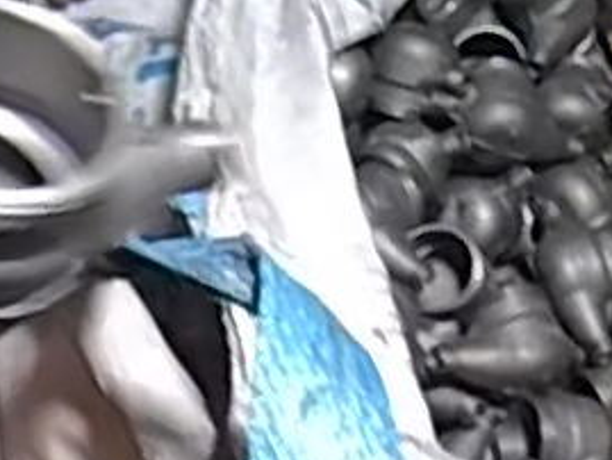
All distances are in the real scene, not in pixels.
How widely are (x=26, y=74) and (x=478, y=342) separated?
74.3 cm

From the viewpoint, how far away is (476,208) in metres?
1.218

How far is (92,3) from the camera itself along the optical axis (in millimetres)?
1242

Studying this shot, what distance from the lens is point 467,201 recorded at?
1214 millimetres

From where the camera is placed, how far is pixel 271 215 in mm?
926

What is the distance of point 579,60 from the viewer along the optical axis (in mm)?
1308

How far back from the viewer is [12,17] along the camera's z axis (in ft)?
1.310

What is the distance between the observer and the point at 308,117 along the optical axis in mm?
942

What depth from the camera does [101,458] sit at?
0.843m

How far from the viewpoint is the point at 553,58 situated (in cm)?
123.2

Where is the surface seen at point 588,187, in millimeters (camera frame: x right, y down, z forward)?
(265, -39, 1225)

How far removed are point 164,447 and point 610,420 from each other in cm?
52.4

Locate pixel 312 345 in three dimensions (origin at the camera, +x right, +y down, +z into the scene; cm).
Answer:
(0.4, 4.5, 52.9)

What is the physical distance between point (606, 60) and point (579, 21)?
0.240 feet

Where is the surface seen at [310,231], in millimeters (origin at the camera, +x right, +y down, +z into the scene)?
(4, 1, 922)

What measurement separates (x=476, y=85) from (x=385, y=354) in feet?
1.231
